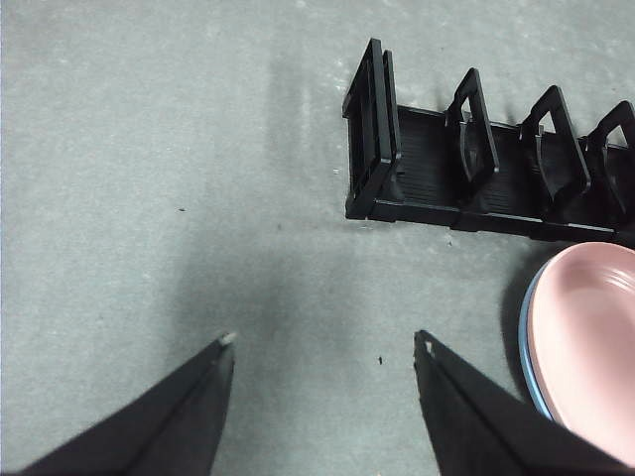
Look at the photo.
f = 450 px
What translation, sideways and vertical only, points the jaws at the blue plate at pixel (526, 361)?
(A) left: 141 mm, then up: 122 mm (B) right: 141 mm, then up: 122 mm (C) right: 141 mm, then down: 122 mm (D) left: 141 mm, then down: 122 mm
C
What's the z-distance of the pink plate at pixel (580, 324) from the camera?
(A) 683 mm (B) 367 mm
B
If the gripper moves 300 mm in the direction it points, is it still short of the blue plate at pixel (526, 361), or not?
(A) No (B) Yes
A
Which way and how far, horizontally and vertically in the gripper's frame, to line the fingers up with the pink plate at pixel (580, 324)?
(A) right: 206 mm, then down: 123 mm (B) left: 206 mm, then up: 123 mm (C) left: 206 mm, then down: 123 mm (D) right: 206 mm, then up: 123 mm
A
